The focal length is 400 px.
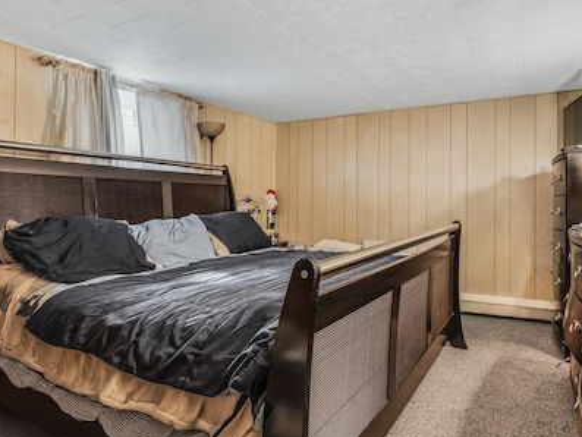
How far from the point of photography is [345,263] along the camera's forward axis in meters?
1.27

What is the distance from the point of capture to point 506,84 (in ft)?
10.9

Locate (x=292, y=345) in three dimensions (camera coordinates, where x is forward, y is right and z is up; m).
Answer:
(1.15, 0.01, -0.35)

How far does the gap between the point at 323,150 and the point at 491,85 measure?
7.18ft

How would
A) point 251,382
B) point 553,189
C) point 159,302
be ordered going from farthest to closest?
point 553,189, point 159,302, point 251,382

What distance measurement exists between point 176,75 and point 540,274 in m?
3.86

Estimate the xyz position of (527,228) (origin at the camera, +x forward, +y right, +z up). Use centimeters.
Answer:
(372, 239, -10)

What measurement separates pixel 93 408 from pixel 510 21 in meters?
2.85

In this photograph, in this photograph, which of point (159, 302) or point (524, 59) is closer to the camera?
point (159, 302)

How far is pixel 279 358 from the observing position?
1.16m

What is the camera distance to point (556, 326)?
9.44 ft

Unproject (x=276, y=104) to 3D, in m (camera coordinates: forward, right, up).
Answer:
(4.34, -0.14, 1.25)

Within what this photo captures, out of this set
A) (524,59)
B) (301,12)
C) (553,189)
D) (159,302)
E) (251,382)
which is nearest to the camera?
(251,382)

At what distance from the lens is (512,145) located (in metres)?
3.75

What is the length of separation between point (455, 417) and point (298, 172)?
366 centimetres

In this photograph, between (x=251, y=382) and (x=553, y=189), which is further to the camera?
(x=553, y=189)

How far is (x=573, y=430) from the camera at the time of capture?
186cm

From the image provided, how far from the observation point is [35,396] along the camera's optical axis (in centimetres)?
206

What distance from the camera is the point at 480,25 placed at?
7.34 ft

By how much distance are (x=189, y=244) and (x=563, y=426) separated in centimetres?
259

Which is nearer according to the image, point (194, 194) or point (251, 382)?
point (251, 382)

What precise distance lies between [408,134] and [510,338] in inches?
93.5

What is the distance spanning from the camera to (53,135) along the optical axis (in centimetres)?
318
